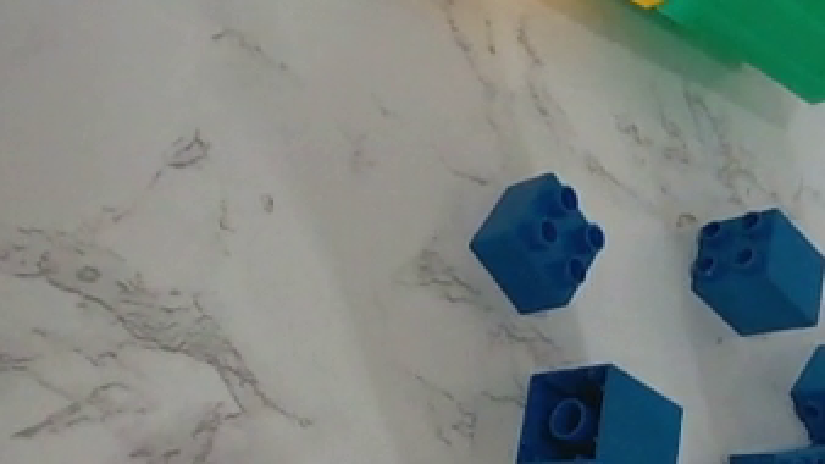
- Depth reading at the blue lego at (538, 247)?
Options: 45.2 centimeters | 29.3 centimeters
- 29.3 centimeters
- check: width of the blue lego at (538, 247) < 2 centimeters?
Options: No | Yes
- No
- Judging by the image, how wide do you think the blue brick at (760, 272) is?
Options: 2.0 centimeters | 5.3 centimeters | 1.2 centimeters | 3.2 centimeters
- 5.3 centimeters
